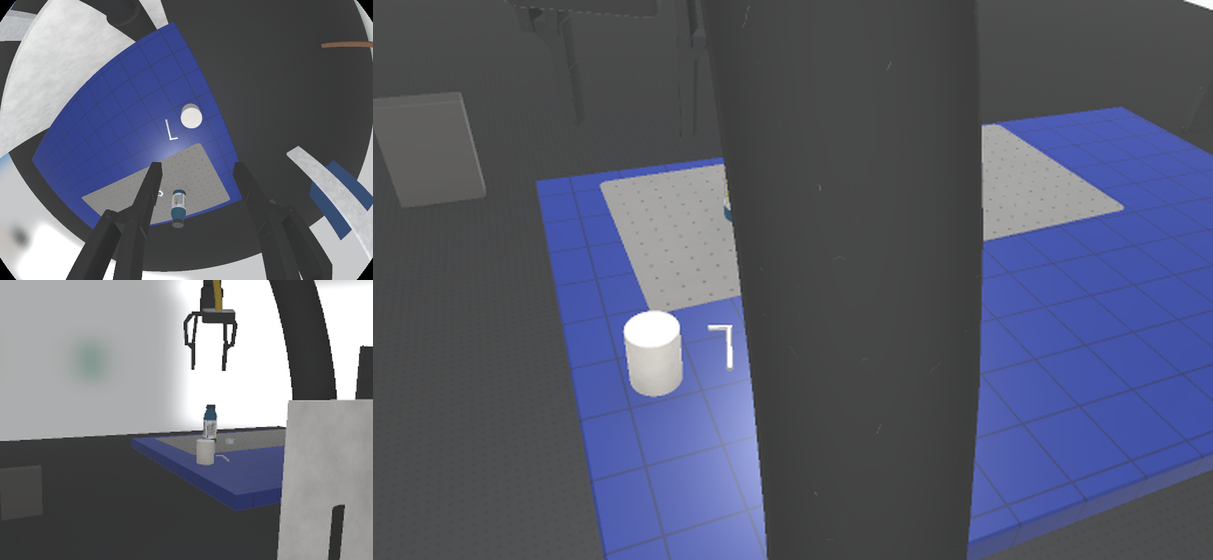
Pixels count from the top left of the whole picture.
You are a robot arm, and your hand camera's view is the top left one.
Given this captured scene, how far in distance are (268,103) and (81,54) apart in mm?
1308

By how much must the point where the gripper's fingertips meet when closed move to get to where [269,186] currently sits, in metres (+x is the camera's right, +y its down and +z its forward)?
(1.047, 0.572, 1.340)

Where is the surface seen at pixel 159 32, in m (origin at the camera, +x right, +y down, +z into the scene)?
(-0.061, -0.240, 0.238)

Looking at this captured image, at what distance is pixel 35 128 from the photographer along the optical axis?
0.41 metres

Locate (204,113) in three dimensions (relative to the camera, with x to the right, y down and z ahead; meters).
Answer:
(0.043, -0.062, 0.317)

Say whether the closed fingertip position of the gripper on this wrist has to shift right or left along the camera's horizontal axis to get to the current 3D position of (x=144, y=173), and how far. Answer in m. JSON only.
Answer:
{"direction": "left", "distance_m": 0.136}

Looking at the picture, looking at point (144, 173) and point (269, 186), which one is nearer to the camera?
point (144, 173)

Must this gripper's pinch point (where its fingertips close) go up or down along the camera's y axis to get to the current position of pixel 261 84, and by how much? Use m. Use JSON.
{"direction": "up", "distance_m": 0.493}

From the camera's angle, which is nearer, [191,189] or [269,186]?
[191,189]

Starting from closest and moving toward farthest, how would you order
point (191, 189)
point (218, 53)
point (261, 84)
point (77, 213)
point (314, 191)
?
point (191, 189) → point (77, 213) → point (218, 53) → point (261, 84) → point (314, 191)

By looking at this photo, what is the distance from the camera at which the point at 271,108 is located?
1.06 metres

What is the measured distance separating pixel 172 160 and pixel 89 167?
0.30m

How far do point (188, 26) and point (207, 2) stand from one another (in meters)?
0.31

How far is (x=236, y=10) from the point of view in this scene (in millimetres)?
716

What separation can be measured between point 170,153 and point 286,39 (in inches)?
56.34

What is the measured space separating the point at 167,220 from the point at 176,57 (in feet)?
1.84

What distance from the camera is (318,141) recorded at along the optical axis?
120.0 cm

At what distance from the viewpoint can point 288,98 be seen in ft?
3.33

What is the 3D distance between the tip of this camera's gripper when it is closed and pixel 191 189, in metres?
0.32

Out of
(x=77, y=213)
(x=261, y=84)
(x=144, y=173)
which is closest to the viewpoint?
(x=144, y=173)

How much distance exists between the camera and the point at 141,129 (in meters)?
0.33

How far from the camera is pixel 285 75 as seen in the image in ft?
3.05

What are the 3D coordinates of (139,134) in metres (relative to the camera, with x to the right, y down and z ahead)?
(-0.122, -0.013, 0.339)

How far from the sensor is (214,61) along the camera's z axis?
924 millimetres

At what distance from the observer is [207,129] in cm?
33.4

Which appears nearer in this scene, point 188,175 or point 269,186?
point 188,175

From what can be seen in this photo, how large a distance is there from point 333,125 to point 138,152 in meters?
2.31
